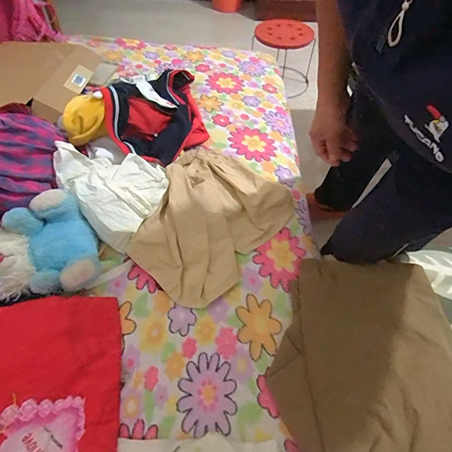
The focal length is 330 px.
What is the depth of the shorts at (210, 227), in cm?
75.2
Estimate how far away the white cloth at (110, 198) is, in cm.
72.4
